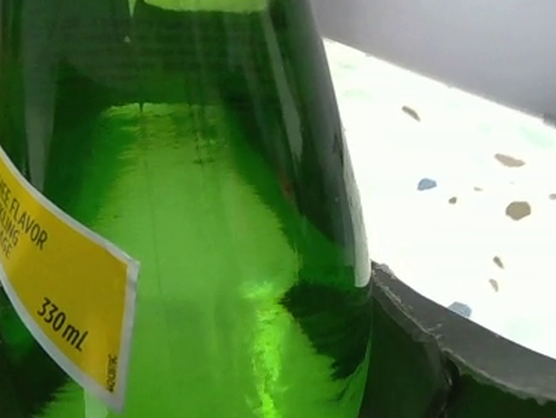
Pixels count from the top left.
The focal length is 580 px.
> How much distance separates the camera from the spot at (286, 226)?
Roughly 8.1 cm.
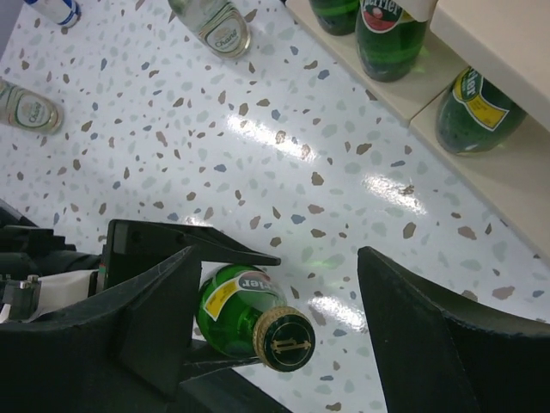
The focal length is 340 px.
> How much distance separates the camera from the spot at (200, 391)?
Roughly 45.1 cm.
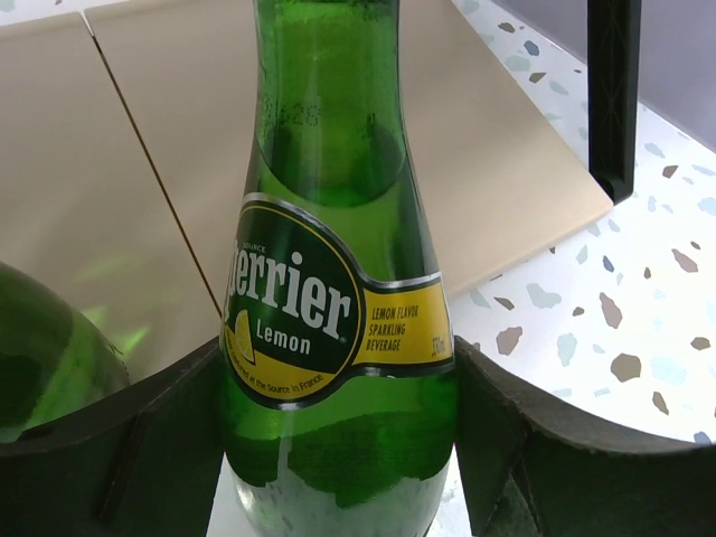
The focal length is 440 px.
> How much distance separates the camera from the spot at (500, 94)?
Roughly 28.1 cm.
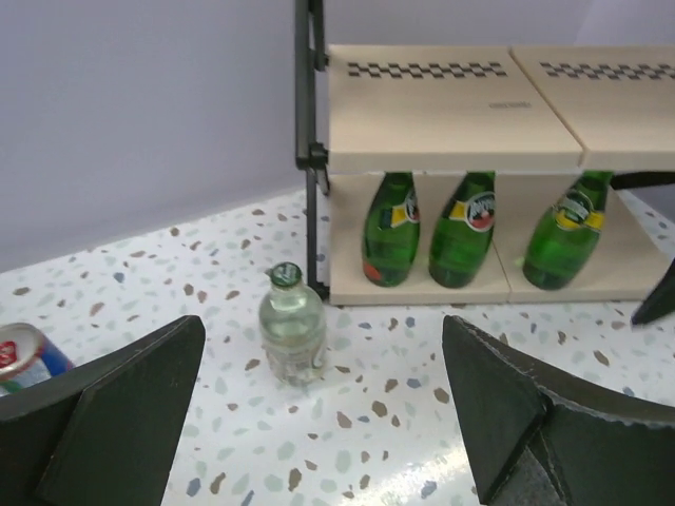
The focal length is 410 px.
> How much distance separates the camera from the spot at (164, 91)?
Roughly 51.9 cm.
